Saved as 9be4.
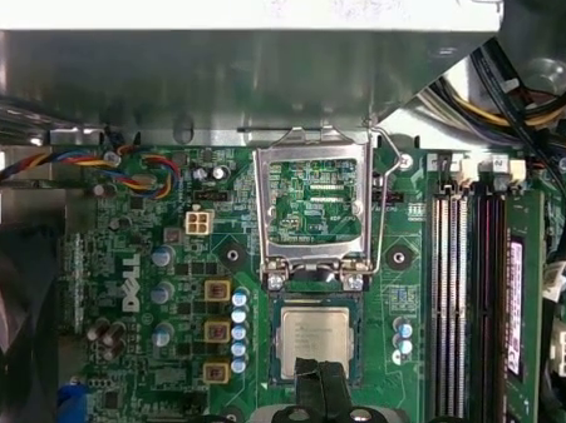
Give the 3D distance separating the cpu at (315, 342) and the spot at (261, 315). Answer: 2.7 cm
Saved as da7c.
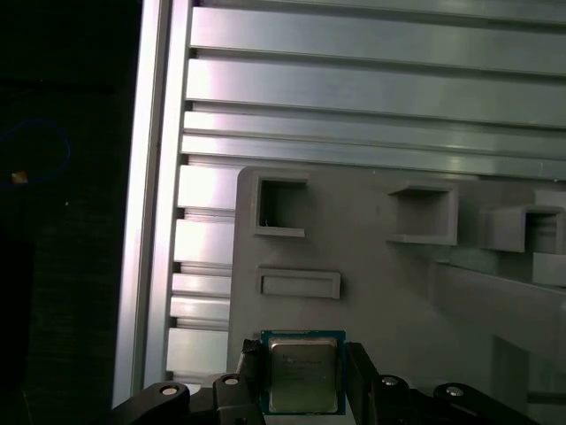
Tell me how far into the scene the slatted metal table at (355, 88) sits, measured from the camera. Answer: 26.0 cm
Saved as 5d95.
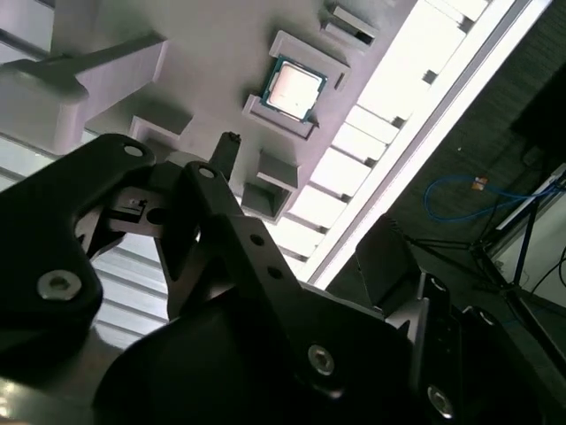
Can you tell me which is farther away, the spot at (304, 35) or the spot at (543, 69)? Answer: The spot at (543, 69)
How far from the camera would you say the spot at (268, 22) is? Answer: 24.0 cm
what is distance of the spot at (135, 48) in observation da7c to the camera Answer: 110.6 cm
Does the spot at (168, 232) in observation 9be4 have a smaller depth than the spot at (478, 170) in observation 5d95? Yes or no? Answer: Yes
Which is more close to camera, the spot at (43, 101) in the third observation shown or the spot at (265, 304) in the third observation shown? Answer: The spot at (265, 304) in the third observation shown
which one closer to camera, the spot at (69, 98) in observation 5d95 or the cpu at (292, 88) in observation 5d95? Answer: The spot at (69, 98) in observation 5d95
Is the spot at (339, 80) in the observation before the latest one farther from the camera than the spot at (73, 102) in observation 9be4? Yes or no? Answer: Yes
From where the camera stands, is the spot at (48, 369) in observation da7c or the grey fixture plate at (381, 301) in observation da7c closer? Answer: The grey fixture plate at (381, 301) in observation da7c
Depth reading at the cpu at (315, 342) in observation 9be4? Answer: 22.3 cm
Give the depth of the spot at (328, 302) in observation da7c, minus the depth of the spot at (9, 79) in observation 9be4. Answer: 12.2 cm
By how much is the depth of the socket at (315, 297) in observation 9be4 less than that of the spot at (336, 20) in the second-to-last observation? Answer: 3.5 cm
